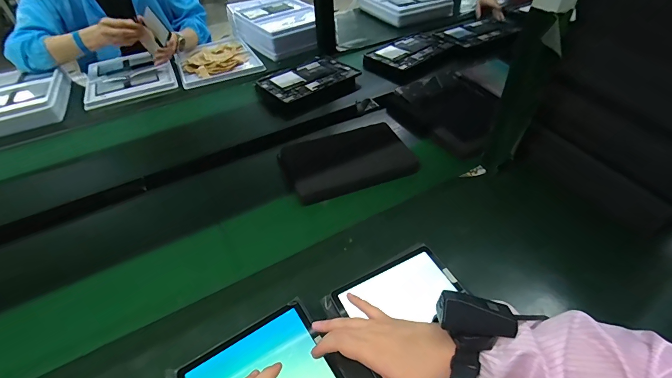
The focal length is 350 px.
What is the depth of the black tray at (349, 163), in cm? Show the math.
Endpoints: (285, 178), (406, 145)
Real size ≈ 25.4 cm
Size in the image = √((406 - 285)² + (178 - 145)²) = 125 px
Distance = focal length · real size / size in the image = 350 · 25.4 / 125 = 71.1 cm
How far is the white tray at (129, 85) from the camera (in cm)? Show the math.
Endpoints: (84, 88), (172, 67)
Real size ≈ 27.9 cm
Size in the image = √((172 - 84)² + (88 - 67)²) = 90 px
Distance = focal length · real size / size in the image = 350 · 27.9 / 90 = 108.5 cm
